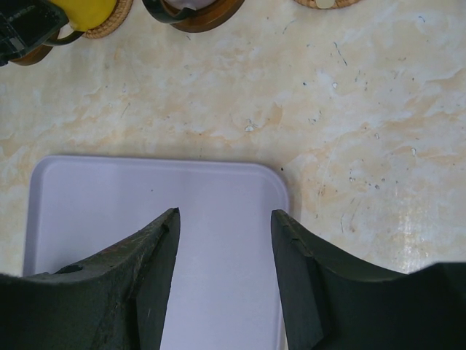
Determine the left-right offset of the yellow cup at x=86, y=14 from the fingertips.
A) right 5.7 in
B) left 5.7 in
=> B) left 5.7 in
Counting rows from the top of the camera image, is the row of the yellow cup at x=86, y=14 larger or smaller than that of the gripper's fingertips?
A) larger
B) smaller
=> B) smaller
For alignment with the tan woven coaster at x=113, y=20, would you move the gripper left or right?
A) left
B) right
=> A) left
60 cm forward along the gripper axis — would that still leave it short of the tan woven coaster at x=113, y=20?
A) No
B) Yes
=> A) No
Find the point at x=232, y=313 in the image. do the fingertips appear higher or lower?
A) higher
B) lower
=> A) higher
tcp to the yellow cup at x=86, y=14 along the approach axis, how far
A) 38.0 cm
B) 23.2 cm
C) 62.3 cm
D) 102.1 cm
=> B) 23.2 cm
